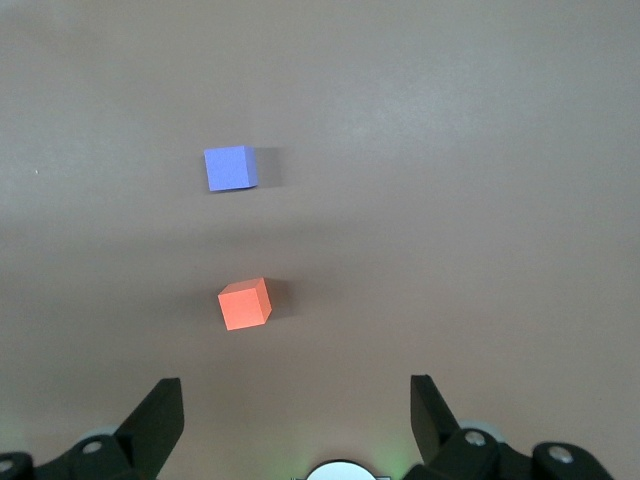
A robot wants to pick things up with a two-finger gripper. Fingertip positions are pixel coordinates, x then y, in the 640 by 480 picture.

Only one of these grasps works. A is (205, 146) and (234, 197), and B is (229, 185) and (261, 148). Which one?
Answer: A

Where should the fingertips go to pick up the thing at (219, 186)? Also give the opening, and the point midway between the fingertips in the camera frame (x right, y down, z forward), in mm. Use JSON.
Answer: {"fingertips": [[220, 141], [243, 193]], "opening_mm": 84, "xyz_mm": [-137, -112, 589]}

